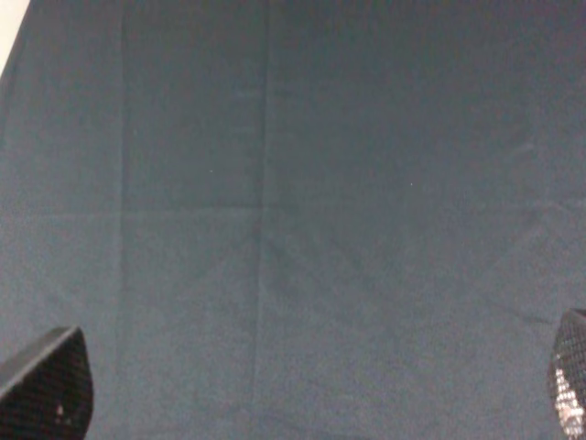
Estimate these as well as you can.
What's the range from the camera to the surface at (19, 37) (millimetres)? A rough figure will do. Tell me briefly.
That's 489 millimetres.

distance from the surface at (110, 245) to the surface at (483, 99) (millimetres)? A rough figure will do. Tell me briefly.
That's roughly 309 millimetres.

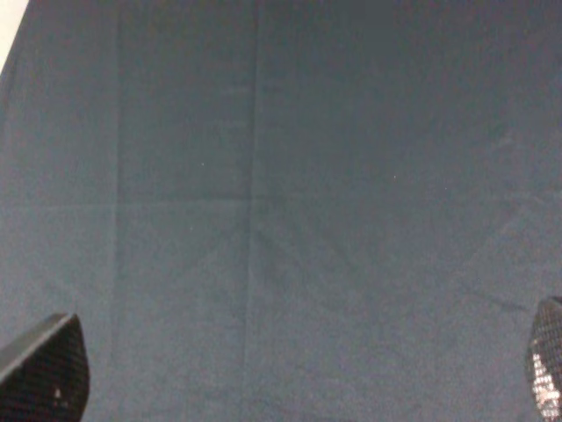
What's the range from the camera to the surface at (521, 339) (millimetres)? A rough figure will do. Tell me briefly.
That's 349 millimetres.

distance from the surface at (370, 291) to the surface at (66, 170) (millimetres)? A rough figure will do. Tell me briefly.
That's roughly 250 millimetres.

